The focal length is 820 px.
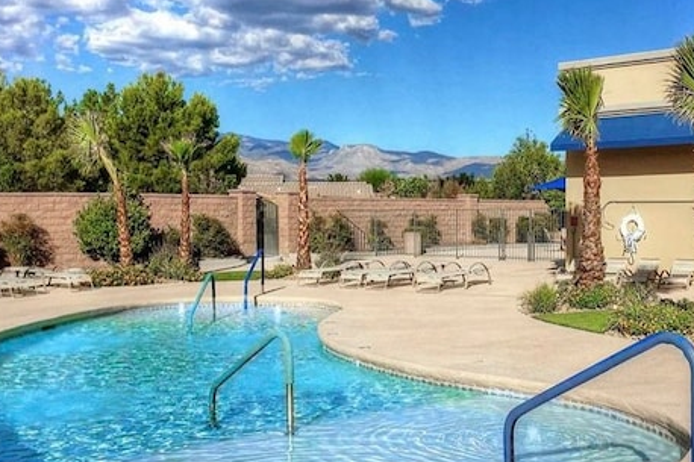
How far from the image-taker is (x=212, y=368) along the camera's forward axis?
12.9 meters

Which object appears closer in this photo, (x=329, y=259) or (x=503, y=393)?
(x=503, y=393)

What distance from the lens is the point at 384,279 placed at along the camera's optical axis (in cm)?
2214

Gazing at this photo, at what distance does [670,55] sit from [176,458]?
17907 millimetres

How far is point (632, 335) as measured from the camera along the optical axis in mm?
13470

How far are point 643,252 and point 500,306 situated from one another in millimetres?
6485

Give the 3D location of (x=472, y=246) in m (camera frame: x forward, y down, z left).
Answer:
(43.11, 0.80, -6.58)

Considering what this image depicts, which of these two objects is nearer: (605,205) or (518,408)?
(518,408)

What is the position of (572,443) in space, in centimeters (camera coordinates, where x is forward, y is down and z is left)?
(869, 226, -240)

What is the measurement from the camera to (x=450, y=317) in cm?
1619

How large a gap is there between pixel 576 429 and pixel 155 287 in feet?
51.9

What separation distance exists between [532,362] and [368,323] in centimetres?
473

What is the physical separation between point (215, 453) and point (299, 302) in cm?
1121

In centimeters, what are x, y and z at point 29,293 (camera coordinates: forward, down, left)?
(2175, 166, 848)

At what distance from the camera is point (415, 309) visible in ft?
57.0

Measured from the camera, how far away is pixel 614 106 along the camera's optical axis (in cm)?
2256

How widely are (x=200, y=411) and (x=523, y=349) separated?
508cm

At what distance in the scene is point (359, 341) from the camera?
44.6 feet

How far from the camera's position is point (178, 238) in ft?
99.4

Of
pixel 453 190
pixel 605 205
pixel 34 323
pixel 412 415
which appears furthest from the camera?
pixel 453 190

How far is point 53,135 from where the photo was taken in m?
41.6

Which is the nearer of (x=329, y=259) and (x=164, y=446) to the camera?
(x=164, y=446)

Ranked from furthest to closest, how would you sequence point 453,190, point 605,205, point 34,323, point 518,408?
point 453,190
point 605,205
point 34,323
point 518,408
